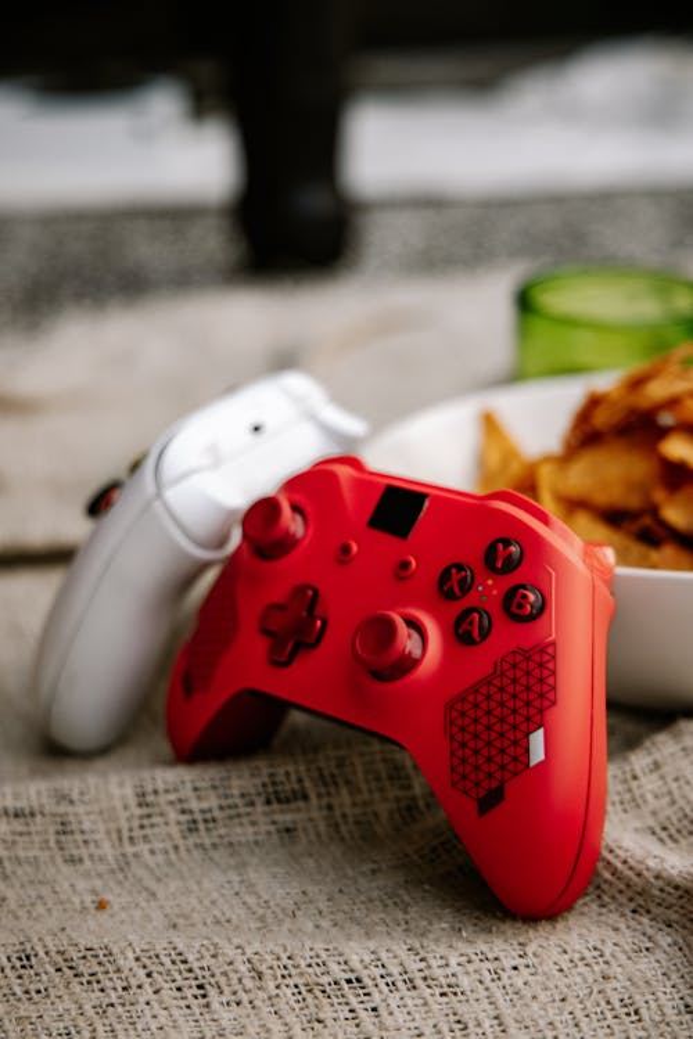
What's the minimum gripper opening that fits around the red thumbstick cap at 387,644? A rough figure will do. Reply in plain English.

I'd put it at 18 millimetres.

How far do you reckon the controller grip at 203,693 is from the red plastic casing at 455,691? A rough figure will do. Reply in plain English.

Just about 87 millimetres.

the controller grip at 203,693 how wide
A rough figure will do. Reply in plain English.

Roughly 35 millimetres.

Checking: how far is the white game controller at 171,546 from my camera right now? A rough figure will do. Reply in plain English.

I'd say 560 millimetres.

